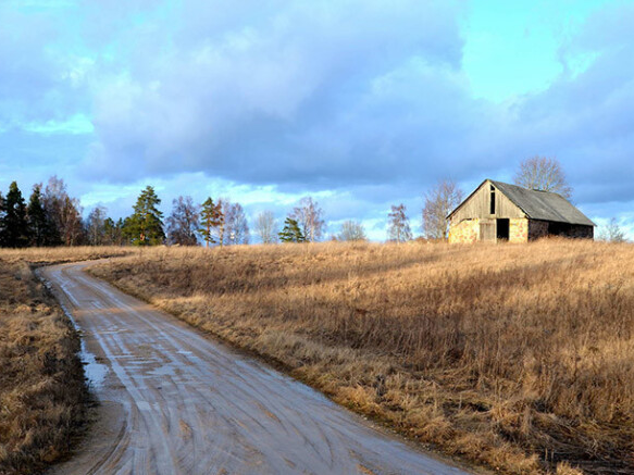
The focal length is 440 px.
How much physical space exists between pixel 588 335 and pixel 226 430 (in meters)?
7.95

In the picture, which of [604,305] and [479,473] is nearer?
[479,473]

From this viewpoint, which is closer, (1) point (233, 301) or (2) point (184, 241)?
(1) point (233, 301)

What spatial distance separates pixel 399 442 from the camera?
554cm

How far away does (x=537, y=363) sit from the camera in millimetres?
7978

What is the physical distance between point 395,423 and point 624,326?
22.2ft

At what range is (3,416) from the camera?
5823 mm

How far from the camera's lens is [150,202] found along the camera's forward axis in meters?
68.3

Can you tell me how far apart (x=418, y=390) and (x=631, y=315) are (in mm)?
6624

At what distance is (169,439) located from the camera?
17.8 feet

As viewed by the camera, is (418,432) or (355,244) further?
(355,244)

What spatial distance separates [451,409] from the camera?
6418mm

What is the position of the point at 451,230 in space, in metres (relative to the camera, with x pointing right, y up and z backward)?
(12.52, 0.59, -40.81)

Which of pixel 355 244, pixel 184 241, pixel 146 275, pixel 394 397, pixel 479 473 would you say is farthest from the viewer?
pixel 184 241

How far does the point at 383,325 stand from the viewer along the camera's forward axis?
11.5 meters

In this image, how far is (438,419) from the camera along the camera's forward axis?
595 cm

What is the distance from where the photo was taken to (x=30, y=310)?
14905 mm

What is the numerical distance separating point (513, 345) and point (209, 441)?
6.70 meters

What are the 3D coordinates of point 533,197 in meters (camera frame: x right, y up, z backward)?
(19.85, 3.68, -40.47)

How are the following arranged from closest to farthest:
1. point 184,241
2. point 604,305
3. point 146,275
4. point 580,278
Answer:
point 604,305 < point 580,278 < point 146,275 < point 184,241

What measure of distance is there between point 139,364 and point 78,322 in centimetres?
671

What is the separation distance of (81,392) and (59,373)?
1041mm

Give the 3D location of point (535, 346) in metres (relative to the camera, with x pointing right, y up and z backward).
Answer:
(4.51, -2.25, -9.11)
